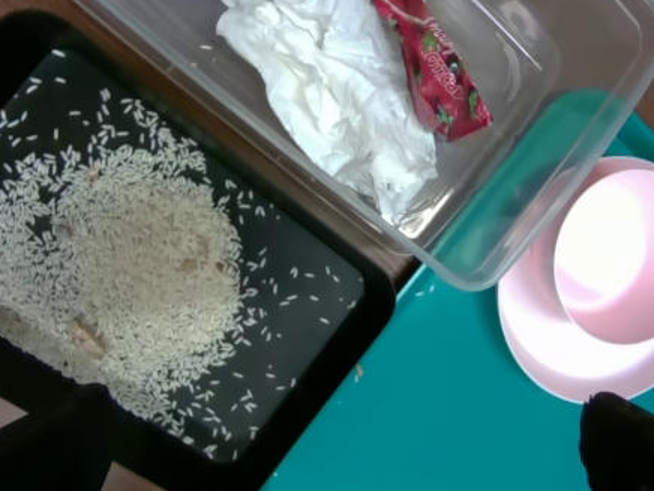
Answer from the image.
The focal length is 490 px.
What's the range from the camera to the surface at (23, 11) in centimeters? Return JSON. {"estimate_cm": 28.3}
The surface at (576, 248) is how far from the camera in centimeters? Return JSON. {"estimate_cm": 36.0}
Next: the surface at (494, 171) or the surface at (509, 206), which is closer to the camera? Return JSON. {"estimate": "surface at (509, 206)"}
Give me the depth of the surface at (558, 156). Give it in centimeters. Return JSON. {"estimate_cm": 26.8}
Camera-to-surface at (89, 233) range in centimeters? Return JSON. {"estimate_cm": 30.9}
